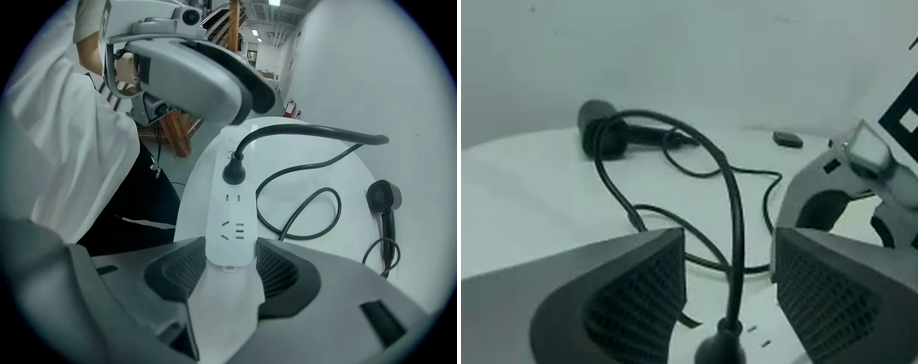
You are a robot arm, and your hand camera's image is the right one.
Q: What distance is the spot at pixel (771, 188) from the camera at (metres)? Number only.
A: 0.388
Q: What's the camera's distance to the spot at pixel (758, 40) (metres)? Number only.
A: 0.568
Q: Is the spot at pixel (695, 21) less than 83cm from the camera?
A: Yes.
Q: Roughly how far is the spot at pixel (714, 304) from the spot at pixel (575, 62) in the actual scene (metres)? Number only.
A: 0.505
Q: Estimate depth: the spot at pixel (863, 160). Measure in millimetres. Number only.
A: 115
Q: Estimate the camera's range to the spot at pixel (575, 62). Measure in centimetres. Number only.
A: 48.9
